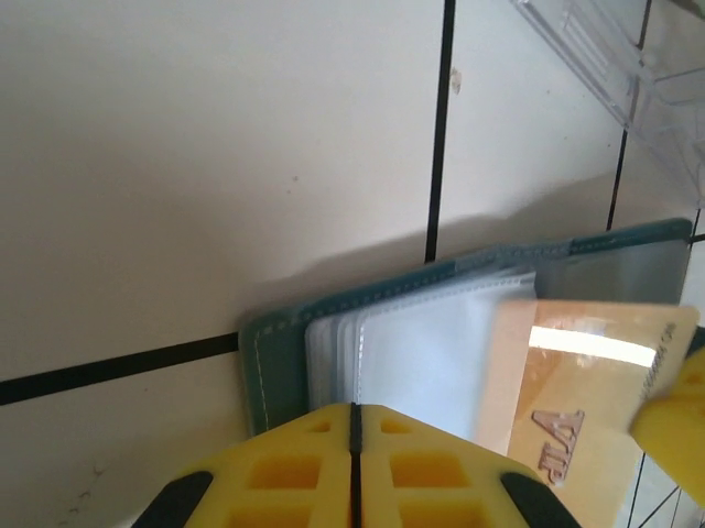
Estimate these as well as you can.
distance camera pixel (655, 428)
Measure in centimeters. 12
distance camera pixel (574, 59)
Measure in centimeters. 13
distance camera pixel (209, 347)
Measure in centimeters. 8
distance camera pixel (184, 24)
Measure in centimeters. 7
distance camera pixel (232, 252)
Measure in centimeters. 8
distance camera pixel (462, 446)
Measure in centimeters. 7
